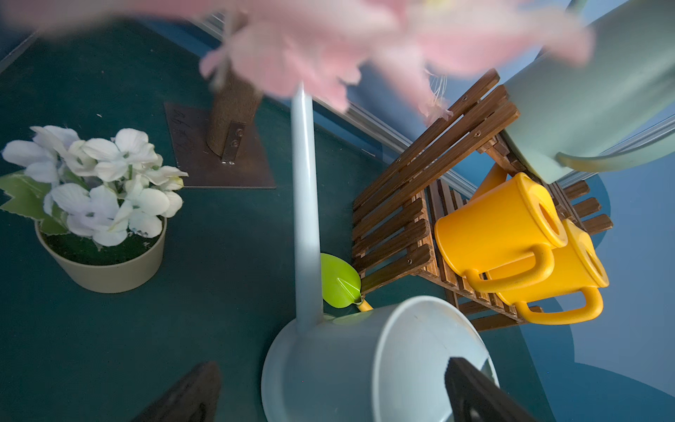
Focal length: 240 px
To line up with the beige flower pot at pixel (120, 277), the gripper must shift left.
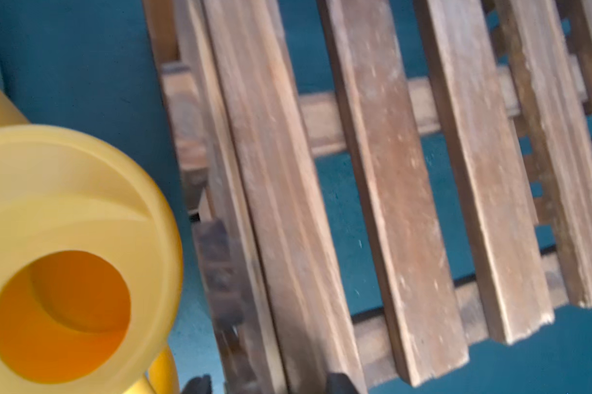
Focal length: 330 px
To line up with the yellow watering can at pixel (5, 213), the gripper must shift left.
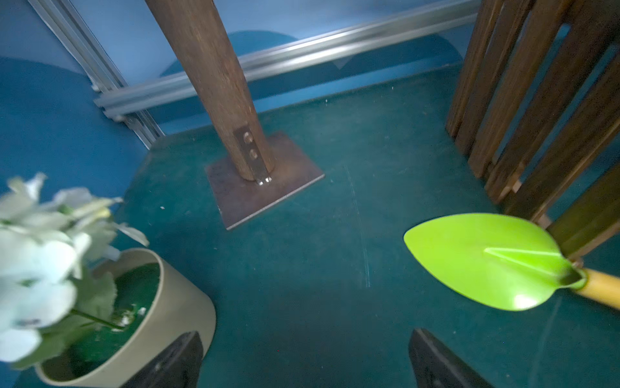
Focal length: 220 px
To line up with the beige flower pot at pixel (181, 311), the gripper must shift left.
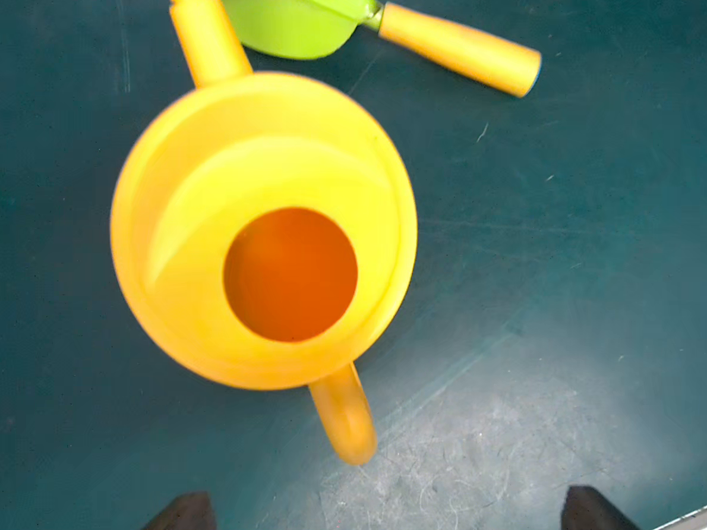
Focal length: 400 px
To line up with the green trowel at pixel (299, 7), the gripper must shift left.
